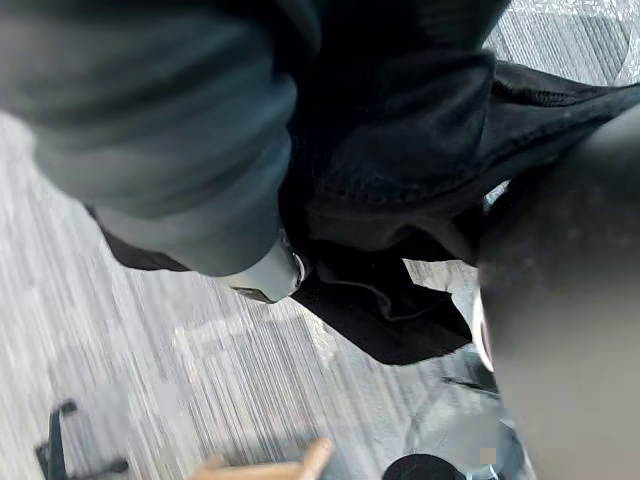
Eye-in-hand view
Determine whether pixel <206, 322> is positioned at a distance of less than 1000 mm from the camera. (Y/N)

Y

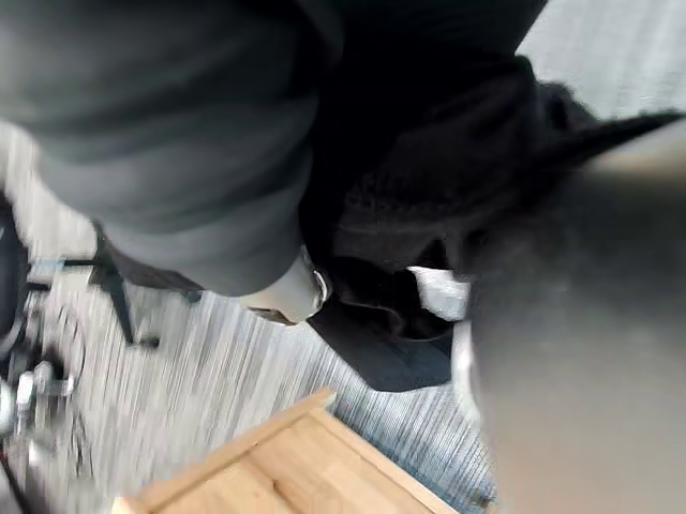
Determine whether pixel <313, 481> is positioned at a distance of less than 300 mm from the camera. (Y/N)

N

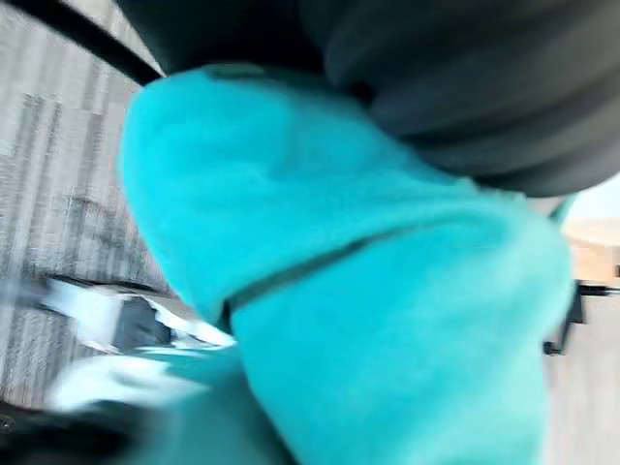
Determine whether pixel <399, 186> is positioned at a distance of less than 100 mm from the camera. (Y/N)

Y

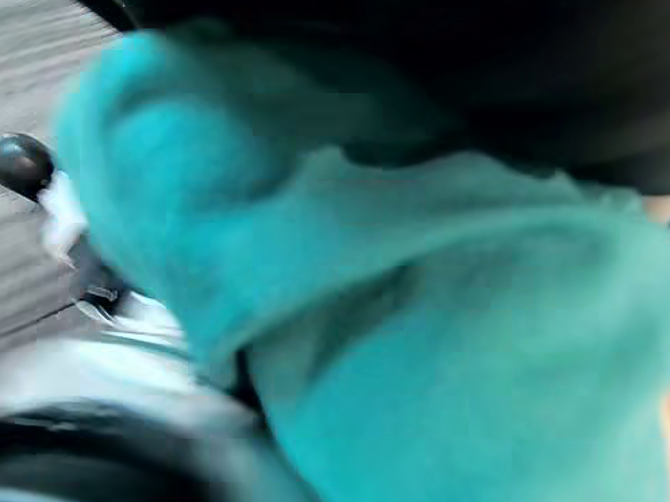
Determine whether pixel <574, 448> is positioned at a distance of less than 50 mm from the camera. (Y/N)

N

